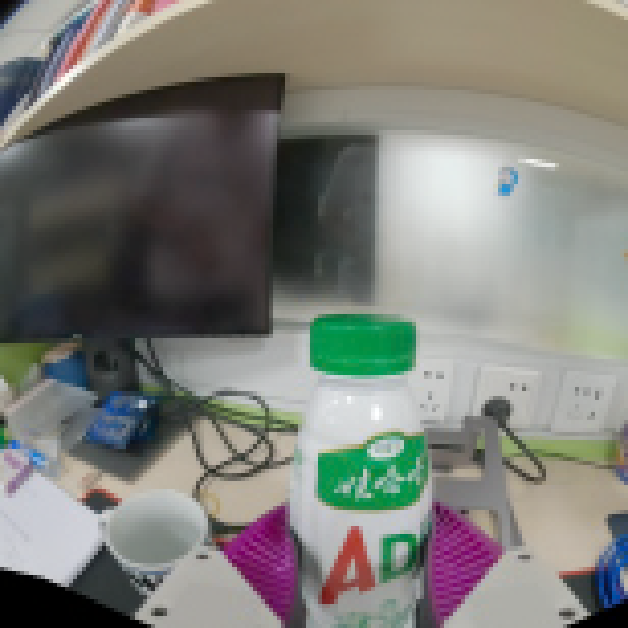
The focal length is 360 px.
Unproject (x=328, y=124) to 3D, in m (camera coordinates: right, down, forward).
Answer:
(0.011, -0.247, 0.415)

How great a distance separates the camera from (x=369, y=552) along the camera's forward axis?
3.57 inches

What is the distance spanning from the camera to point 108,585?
0.659ft

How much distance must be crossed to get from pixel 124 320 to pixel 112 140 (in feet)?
0.780

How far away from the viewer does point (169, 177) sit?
0.378 m

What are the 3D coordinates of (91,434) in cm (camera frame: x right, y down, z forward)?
(-32.7, 15.7, 41.5)

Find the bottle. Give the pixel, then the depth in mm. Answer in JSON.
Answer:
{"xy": [360, 495], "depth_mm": 92}

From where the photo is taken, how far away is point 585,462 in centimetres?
35.2

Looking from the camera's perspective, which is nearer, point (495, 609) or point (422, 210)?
point (495, 609)

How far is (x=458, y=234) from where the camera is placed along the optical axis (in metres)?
0.403

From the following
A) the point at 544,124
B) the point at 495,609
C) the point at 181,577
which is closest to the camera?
the point at 495,609

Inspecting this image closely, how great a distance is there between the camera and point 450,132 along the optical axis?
37.6 centimetres

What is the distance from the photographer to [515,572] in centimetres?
6.5

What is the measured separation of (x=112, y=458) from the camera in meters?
0.388

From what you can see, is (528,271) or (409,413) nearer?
(409,413)

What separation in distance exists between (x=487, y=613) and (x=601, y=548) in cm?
33.4

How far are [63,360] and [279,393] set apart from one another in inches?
15.16

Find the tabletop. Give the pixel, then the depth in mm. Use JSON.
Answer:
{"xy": [173, 471], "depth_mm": 394}

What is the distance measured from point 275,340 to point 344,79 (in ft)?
1.158
